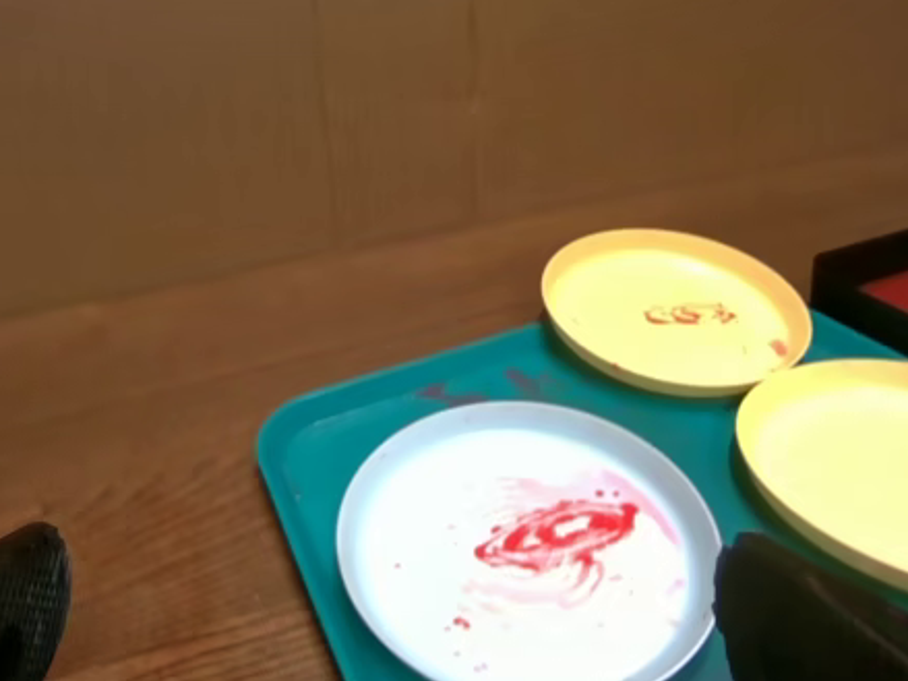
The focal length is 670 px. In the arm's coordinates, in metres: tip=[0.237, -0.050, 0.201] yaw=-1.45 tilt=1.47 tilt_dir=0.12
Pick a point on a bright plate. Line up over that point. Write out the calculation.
Bright plate: at (530, 586)
Where the gripper would land: below the picture
Gap right in the picture ≈ 0.058 m
Gap up in the picture ≈ 0.144 m
Picture right, in the arm's axes = (cos(yaw), sin(yaw)) = (cos(-1.45), sin(-1.45)) = (0.121, -0.993)
Picture up, in the arm's axes = (-sin(yaw), cos(yaw)) = (0.993, 0.121)
Move = gap right · picture right + gap up · picture up = 0.058 · (0.121, -0.993) + 0.144 · (0.993, 0.121) = (0.150, -0.040) m
Goal = tip + move = (0.237, -0.050) + (0.150, -0.040) = (0.387, -0.090) m
Distance to move = √(0.150² + (-0.040)²) = 0.155 m
Lined up before moving (within 0.02 m)? 0.155 ≥ 0.02, so no
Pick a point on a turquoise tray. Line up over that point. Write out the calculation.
Turquoise tray: at (329, 427)
Where the gripper would land: below the picture
Gap right in the picture ≈ -0.050 m
Gap up in the picture ≈ 0.271 m
Picture right, in the arm's axes = (cos(yaw), sin(yaw)) = (cos(-1.45), sin(-1.45)) = (0.121, -0.993)
Picture up, in the arm's axes = (-sin(yaw), cos(yaw)) = (0.993, 0.121)
Move = gap right · picture right + gap up · picture up = -0.050 · (0.121, -0.993) + 0.271 · (0.993, 0.121) = (0.263, 0.082) m
Goal = tip + move = (0.237, -0.050) + (0.263, 0.082) = (0.500, 0.032) m
Distance to move = √(0.263² + 0.082²) = 0.275 m
Lined up before moving (within 0.02 m)? 0.275 ≥ 0.02, so no
